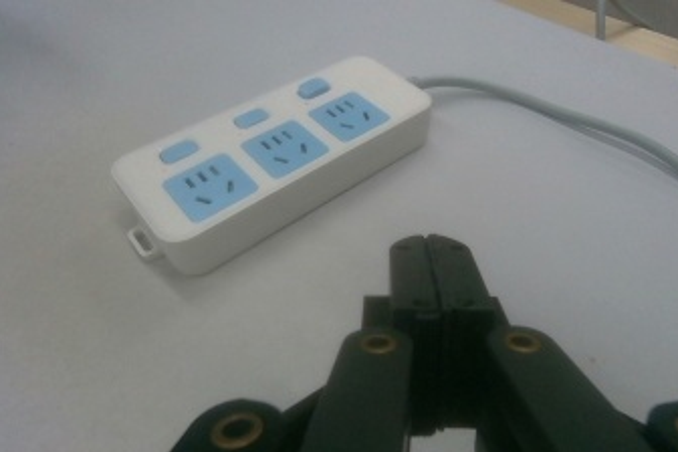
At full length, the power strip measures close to 178 millimetres.
